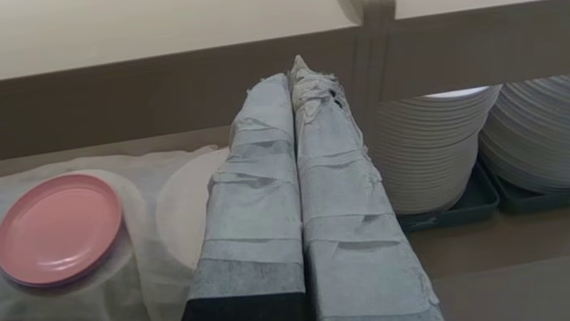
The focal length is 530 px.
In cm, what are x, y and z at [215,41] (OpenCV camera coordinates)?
(-5.9, -10.1, 43.5)

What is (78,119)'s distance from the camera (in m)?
0.456

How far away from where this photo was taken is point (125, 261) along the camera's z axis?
77.0 centimetres

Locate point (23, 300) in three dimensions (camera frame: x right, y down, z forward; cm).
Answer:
(-37.6, 20.0, 74.0)

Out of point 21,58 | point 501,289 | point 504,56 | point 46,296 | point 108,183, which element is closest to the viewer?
point 21,58

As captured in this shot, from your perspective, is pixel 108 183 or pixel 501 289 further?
pixel 501 289

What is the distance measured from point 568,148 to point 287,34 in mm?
596

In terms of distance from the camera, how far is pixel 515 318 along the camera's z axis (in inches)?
39.89

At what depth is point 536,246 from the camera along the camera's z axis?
887 mm

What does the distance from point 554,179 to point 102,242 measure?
2.379 ft

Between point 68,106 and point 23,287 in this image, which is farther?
point 23,287

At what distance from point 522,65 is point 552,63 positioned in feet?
0.106

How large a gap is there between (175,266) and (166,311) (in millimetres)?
65

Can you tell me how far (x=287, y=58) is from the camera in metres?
0.452

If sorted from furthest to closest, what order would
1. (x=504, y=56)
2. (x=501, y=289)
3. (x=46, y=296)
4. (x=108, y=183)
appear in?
1. (x=501, y=289)
2. (x=108, y=183)
3. (x=46, y=296)
4. (x=504, y=56)

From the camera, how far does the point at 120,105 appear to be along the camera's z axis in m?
0.455

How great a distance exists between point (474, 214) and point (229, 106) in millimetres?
564

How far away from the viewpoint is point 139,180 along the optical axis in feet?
2.866

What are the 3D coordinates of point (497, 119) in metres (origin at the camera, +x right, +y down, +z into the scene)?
(0.339, -0.068, 0.865)

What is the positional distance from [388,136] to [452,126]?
88 millimetres

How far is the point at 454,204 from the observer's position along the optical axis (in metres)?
0.896

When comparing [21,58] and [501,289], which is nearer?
[21,58]

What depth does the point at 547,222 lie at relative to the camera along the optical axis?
911 millimetres
